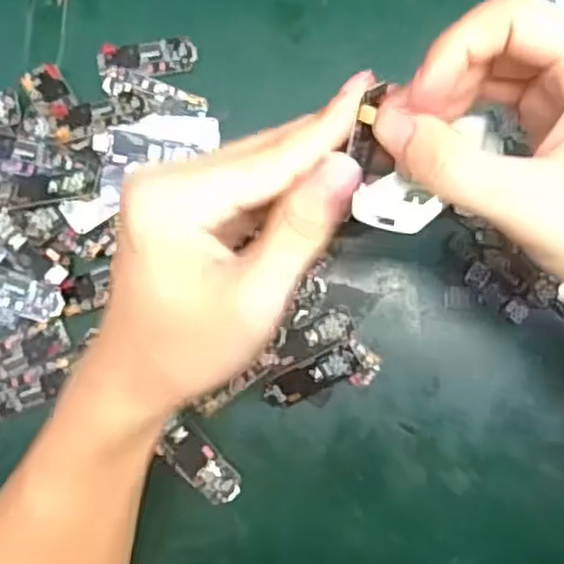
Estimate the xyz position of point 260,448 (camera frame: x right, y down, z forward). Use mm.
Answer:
(-10, 86, 377)

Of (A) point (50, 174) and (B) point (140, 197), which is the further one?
(A) point (50, 174)

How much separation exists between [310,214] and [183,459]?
179 millimetres

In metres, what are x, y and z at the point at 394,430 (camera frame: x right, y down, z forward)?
(0.060, 0.079, 0.376)

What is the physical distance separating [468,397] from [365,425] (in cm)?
5.7

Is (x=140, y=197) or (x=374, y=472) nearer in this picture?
(x=140, y=197)

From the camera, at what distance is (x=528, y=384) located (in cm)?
36.9

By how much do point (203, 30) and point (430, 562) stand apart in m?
0.309

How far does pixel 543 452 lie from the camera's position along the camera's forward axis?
36.9 cm

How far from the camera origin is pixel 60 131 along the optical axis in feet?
1.241

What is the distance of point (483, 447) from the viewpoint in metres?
0.371

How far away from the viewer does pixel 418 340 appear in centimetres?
37.4

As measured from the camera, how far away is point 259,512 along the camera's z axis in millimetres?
377

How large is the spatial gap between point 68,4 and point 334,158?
0.223 metres

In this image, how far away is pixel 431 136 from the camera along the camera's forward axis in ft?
0.743

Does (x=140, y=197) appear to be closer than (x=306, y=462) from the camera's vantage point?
Yes

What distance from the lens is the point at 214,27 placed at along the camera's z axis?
0.387 metres

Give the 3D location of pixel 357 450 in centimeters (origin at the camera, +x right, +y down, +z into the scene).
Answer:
(4.1, 9.0, 37.8)

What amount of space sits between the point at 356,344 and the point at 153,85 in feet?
0.565

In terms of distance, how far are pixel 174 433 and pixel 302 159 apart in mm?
185

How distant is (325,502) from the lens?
14.96 inches
